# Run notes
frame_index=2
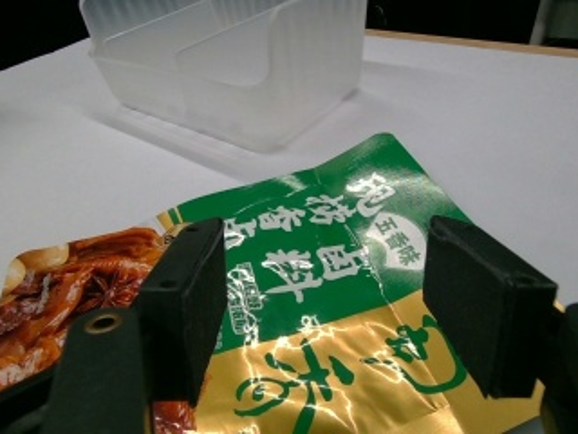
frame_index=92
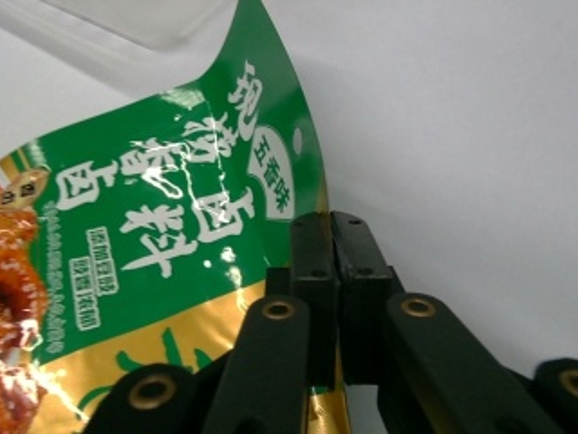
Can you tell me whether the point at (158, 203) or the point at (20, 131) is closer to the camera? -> The point at (158, 203)
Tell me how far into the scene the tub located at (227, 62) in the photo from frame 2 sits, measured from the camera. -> 31.4 cm
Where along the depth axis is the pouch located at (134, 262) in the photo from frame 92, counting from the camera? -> 14.3 cm
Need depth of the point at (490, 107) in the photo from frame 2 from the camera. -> 29.0 cm
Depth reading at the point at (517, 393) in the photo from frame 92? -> 4.9 cm
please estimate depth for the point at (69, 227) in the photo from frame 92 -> 15.2 cm
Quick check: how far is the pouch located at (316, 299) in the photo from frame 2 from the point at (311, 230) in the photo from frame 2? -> 4.0 cm
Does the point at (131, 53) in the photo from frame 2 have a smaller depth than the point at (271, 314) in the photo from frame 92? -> No
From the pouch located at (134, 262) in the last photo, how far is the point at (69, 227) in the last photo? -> 3.3 cm
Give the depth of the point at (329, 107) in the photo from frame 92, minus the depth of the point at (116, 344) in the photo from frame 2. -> 11.7 cm
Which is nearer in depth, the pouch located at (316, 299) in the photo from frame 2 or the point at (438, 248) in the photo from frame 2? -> The point at (438, 248) in the photo from frame 2
